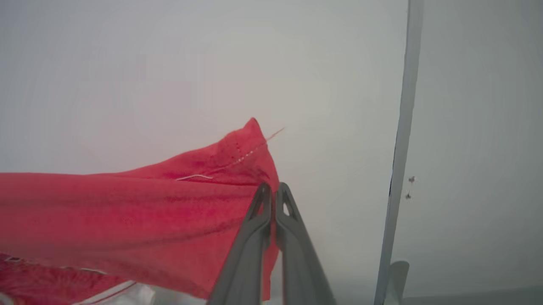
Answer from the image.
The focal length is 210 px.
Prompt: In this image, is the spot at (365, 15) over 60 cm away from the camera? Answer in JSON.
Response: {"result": false}

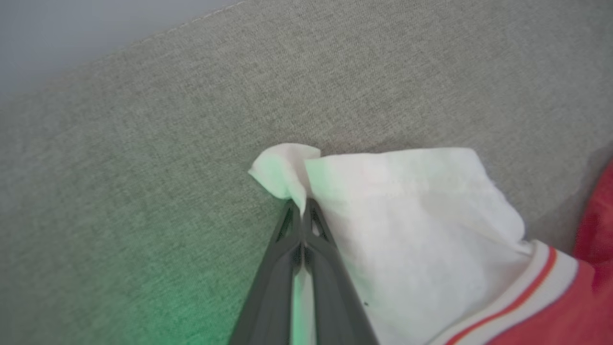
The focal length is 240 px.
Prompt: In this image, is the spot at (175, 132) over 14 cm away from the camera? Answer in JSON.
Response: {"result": false}

